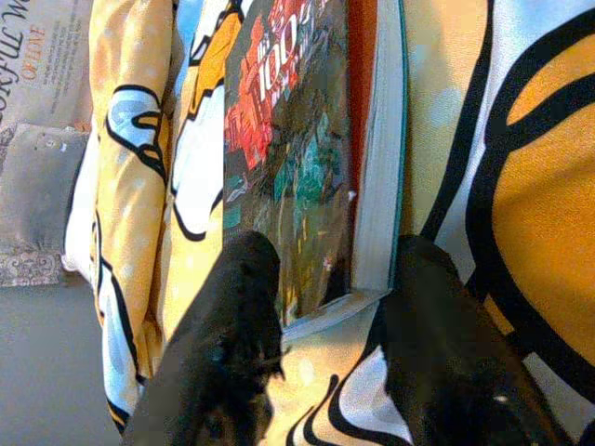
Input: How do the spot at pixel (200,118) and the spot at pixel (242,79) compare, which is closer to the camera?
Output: The spot at pixel (242,79)
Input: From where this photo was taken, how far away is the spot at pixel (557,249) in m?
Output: 0.080 m
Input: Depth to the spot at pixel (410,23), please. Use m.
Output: 0.111 m
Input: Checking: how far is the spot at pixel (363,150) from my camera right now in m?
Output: 0.101 m
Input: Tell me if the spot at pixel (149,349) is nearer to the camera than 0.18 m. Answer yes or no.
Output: No
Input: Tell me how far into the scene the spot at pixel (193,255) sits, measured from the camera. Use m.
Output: 0.263 m
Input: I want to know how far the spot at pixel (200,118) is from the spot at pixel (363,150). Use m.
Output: 0.217 m
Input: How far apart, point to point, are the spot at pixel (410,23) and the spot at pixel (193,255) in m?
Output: 0.203 m
